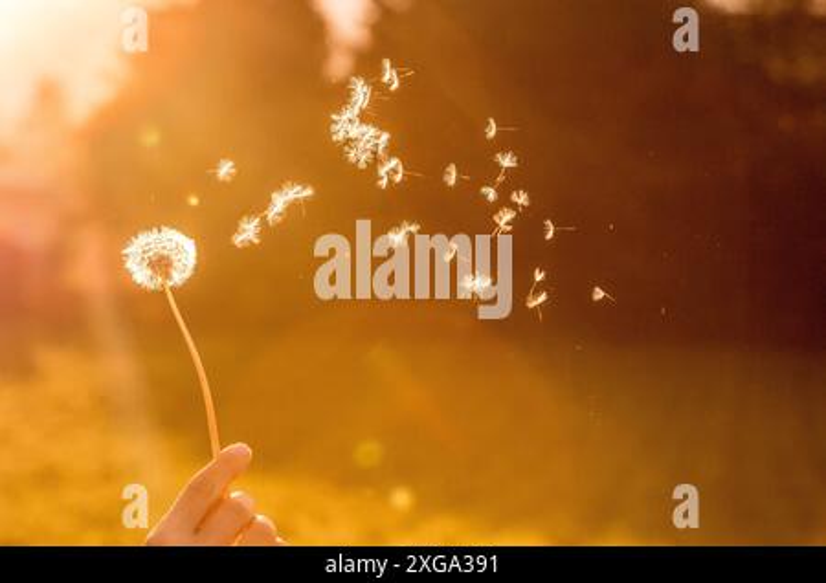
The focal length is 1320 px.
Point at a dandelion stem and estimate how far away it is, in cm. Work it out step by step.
Location: (199, 371)
Opposite edges: (167, 286), (217, 455)
Size in pixels = √((217 − 167)² + (455 − 286)²) = 176 px
Real size ≈ 10.0 cm
Distance from the camera = focal length × real size ÷ size in pixels = 1320 × 10.0 ÷ 176 = 75.0 cm
